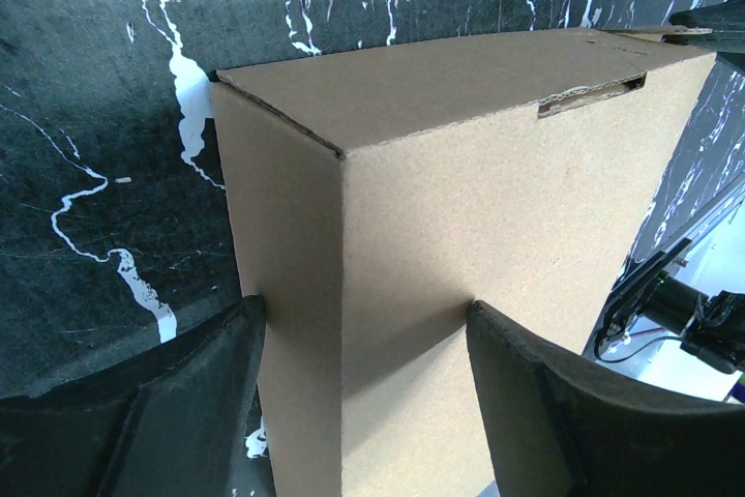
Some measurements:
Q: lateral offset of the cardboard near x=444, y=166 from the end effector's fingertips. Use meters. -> 0.02 m right
